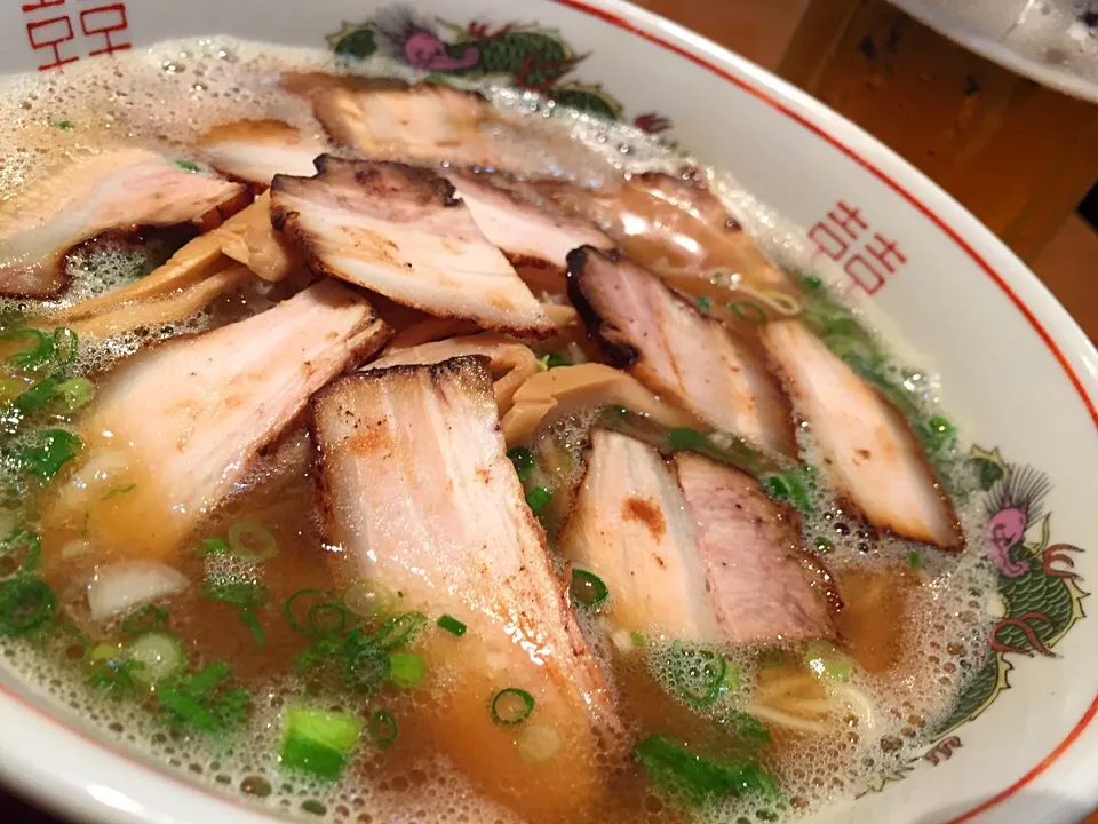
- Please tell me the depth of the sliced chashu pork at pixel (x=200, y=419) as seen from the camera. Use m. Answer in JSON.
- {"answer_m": 0.208}
